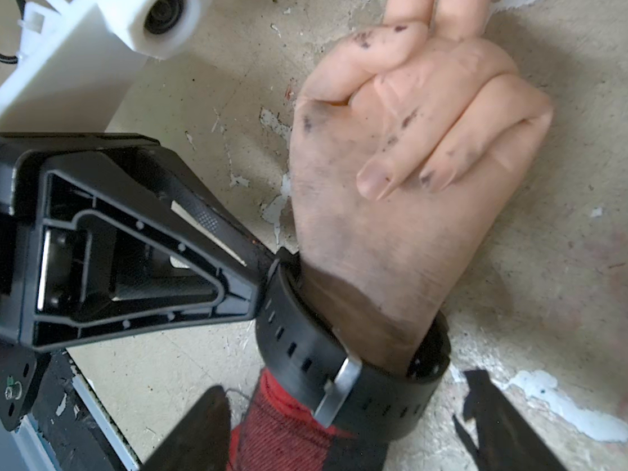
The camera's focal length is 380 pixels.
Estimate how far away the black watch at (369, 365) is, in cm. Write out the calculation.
True span ≈ 6.2 cm
Edges: (256, 317), (433, 393)
Span in pixels = √((433 - 256)² + (393 - 317)²) = 193 px
Depth = focal length × true span / span in pixels = 380 × 6.2 / 193 = 12.2 cm
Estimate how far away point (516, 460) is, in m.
0.070
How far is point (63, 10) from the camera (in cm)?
12.8
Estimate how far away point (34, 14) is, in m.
0.134
